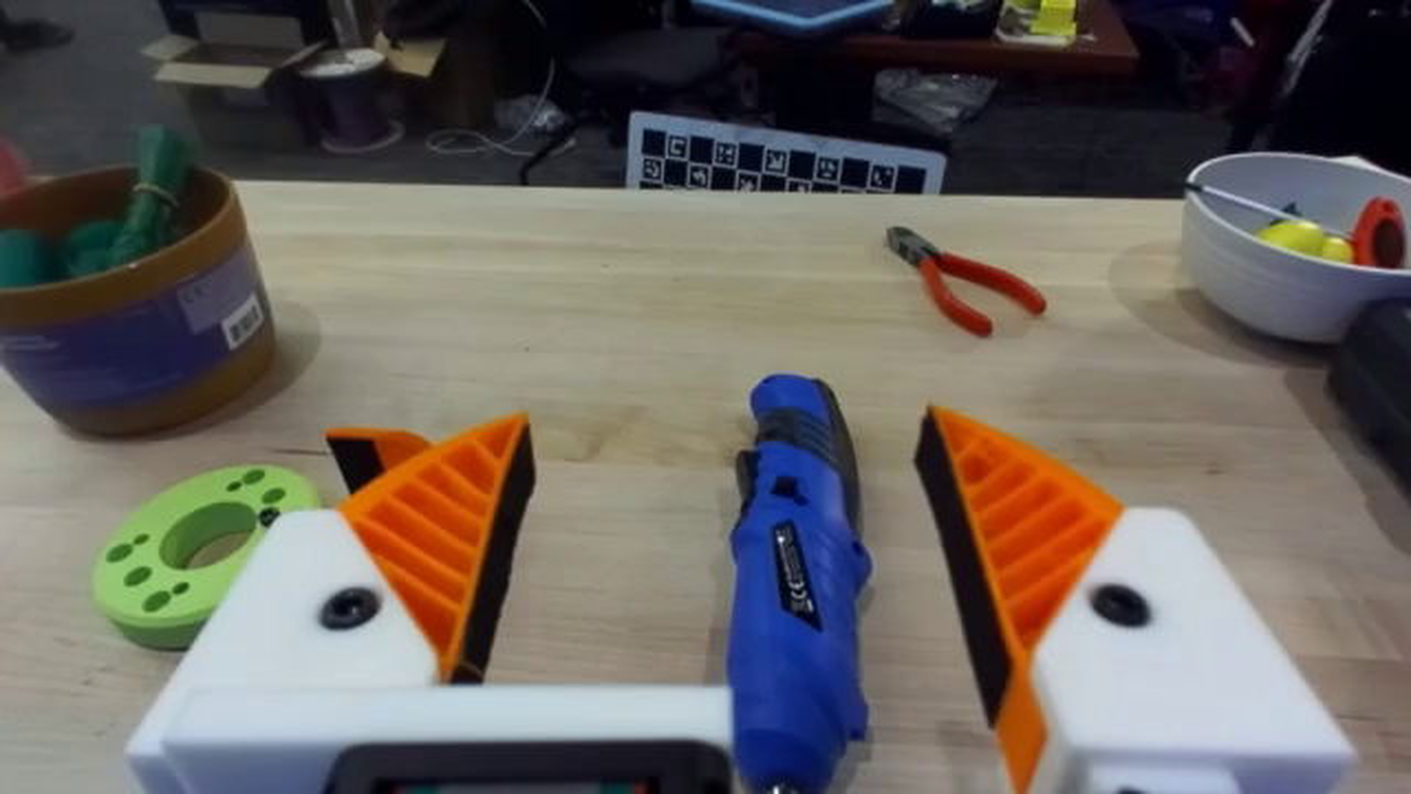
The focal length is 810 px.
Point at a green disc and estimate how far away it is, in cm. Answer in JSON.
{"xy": [173, 554], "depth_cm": 34.9}
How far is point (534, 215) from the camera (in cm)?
62.0
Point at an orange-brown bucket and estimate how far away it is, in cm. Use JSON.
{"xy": [135, 342], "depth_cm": 38.6}
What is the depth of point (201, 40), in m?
3.297
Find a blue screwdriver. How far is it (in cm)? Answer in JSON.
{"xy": [801, 554], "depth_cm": 30.9}
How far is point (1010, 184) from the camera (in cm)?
278.4
